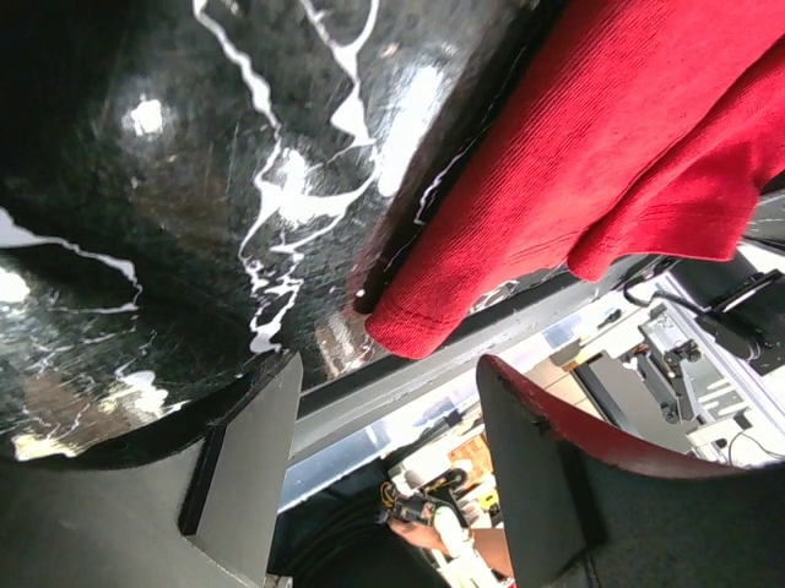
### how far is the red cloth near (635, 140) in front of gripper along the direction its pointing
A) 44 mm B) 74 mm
A

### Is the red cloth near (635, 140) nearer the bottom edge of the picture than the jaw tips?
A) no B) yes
A

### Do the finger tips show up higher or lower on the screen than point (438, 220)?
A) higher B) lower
B

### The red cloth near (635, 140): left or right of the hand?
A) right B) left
A

